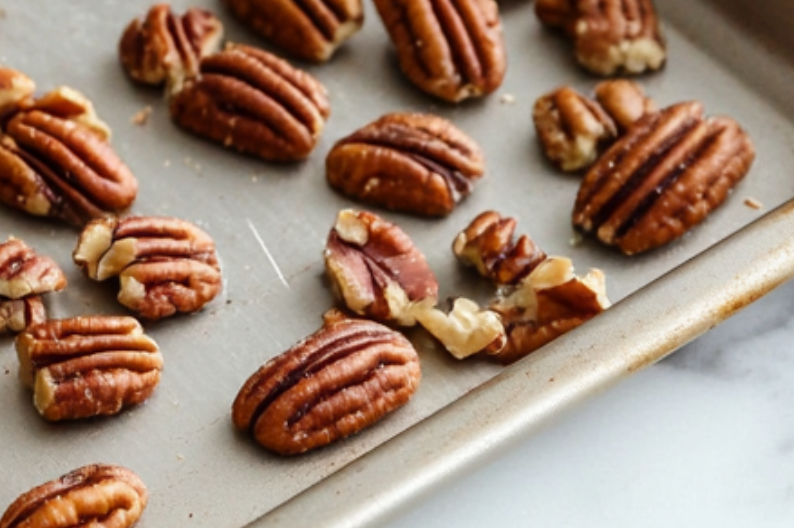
The maximum extent of the pecan nut at (x=326, y=386) is roughly 3.2 cm.
The breadth of the pecan nut at (x=326, y=386) is about 1.8 cm.
The distance from the camera to the pecan nut at (x=326, y=386) is 63.1 cm.
